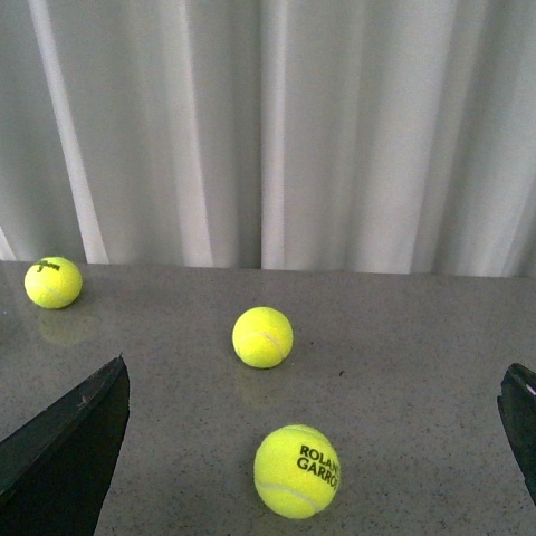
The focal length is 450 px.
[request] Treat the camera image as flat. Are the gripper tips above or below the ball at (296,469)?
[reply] above
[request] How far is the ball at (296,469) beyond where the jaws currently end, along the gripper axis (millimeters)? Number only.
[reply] 134
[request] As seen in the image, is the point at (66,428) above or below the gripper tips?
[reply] below
